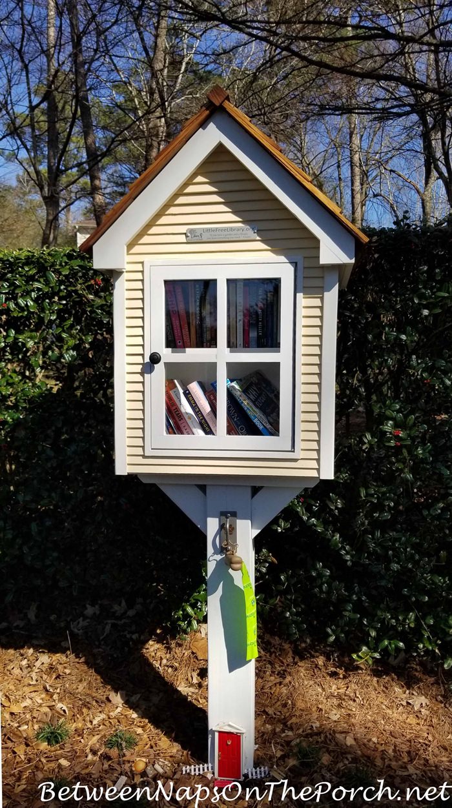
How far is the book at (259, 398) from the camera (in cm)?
232.6
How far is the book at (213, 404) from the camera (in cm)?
232.2
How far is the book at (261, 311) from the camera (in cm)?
227.5
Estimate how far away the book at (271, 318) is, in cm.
227.2
